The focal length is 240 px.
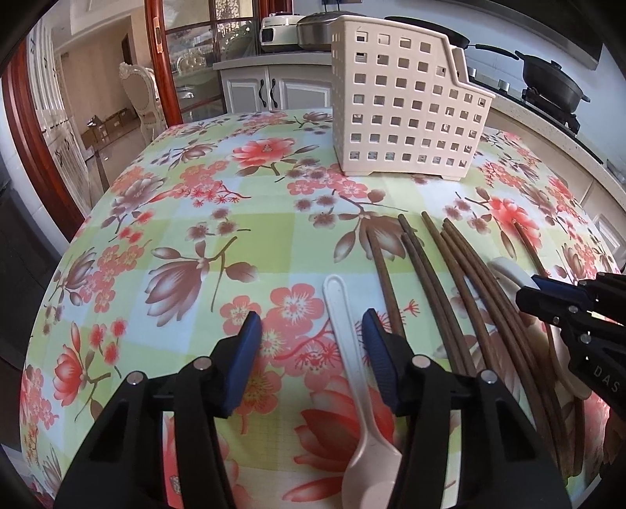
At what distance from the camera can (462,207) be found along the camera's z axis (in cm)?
19.3

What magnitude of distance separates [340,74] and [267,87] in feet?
2.807

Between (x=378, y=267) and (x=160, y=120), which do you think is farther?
(x=160, y=120)

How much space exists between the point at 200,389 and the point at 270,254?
10.9 centimetres

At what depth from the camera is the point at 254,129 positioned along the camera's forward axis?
311 millimetres

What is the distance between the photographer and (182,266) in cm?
15.6

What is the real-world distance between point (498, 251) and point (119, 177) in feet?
1.555

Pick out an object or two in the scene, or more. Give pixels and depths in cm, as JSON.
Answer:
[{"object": "light plastic spoon", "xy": [352, 376], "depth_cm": 11.1}]

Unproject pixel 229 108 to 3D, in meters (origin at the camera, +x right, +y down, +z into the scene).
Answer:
(-0.427, -0.773, 1.027)

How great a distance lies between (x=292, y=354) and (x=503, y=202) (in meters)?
0.265

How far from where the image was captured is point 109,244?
175mm

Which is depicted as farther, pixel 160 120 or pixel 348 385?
pixel 160 120

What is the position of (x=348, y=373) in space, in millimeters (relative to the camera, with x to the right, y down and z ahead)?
(18, 59, 112)

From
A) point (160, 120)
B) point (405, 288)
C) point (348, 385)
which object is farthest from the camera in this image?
point (160, 120)

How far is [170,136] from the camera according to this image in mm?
338

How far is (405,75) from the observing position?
0.138 metres

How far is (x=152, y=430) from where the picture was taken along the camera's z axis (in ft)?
0.159

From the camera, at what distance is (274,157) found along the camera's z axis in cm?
24.9
